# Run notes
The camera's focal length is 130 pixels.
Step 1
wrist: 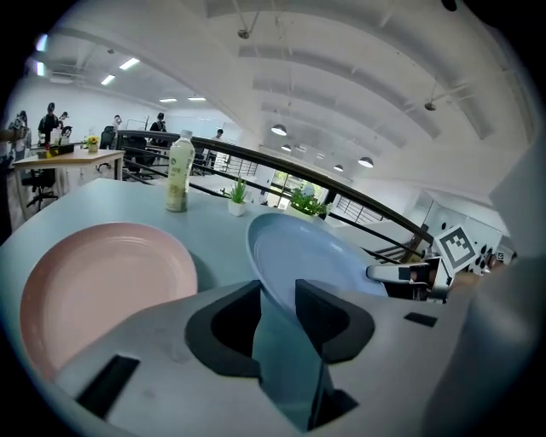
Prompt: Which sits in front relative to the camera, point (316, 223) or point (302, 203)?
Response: Point (302, 203).

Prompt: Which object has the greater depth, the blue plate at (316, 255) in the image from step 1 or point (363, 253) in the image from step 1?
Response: Point (363, 253) in the image from step 1.

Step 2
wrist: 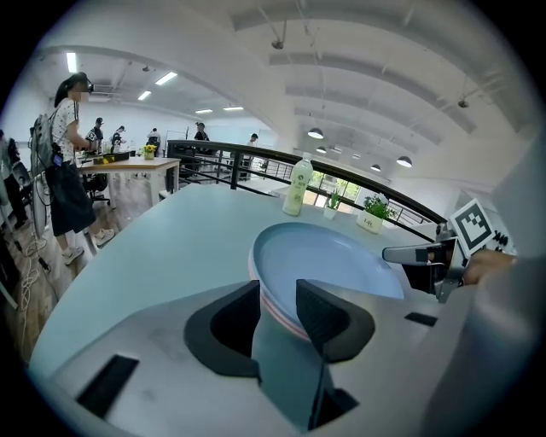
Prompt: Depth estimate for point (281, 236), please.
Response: 195 millimeters.

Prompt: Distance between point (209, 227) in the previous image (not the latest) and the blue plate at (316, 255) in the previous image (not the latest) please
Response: 266 millimeters.

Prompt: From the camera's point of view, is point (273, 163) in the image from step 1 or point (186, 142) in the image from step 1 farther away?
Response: Point (273, 163) in the image from step 1.

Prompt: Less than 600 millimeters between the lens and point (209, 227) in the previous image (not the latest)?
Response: Yep.

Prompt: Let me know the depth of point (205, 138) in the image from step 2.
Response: 3004 millimeters.

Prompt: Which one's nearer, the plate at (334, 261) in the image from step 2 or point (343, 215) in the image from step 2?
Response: The plate at (334, 261) in the image from step 2.

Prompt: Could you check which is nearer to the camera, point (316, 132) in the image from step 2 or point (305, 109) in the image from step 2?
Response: Point (316, 132) in the image from step 2.

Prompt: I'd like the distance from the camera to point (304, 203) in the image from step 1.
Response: 458 millimeters.

